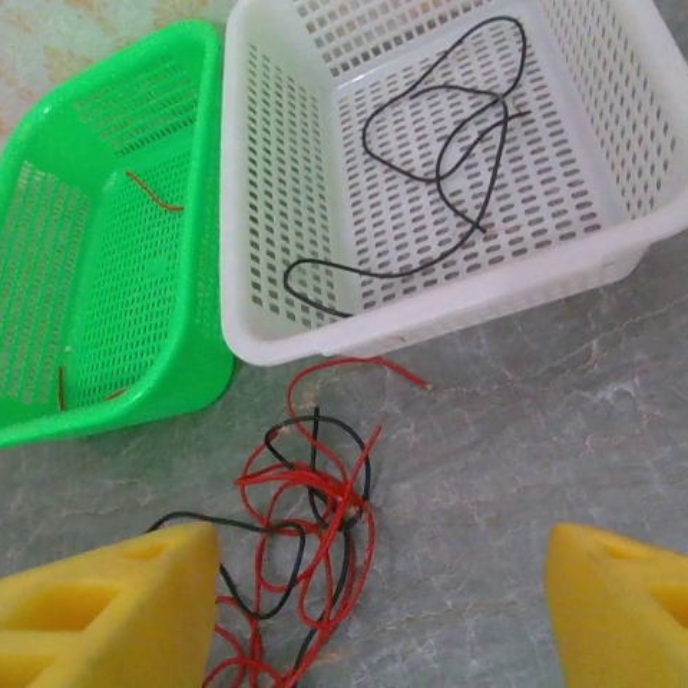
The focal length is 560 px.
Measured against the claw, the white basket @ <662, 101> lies right.
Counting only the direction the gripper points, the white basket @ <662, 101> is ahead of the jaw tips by 8.6 in.
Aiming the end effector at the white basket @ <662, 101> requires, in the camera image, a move up.
